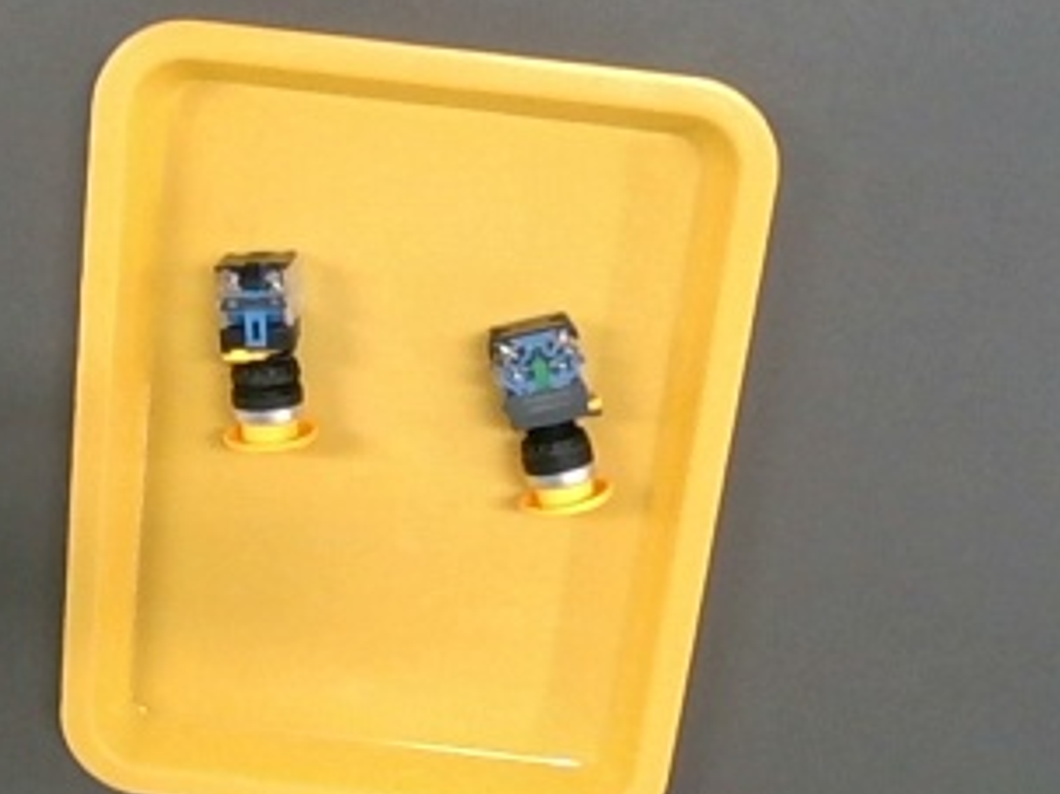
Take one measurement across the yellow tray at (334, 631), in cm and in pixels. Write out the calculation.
True size: about 26.2 cm
Opposite edges: (78, 397), (721, 472)
Size in pixels = sqrt((721 - 78)^2 + (472 - 397)^2) = 647 px
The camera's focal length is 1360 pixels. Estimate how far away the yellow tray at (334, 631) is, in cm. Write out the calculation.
Distance = focal length * true size / size in pixels = 1360 * 26.2 / 647 = 55.1 cm
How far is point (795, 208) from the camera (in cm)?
54.5
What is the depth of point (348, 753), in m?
0.614
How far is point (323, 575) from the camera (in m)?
0.596
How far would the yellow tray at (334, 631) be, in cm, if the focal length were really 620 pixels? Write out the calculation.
Distance = focal length * true size / size in pixels = 620 * 26.2 / 647 = 25.1 cm
